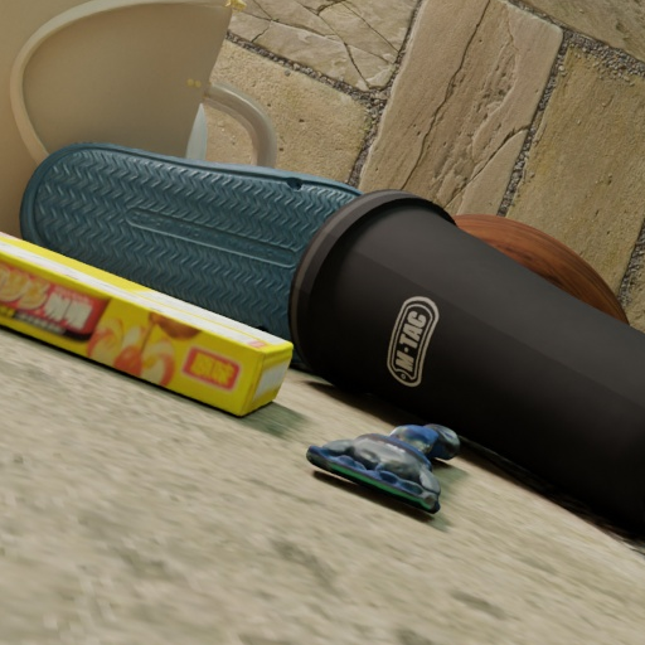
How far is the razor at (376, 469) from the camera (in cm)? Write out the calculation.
Opposite edges: (307, 449), (440, 505)
Physical size parallel to the image plane ≈ 5.1 cm
Apparent size = √((440 − 307)² + (505 − 449)²) = 144 px
Focal length ≈ 1160 px
Distance = focal length × physical size ÷ apparent size = 1160 × 5.1 ÷ 144 = 41.1 cm
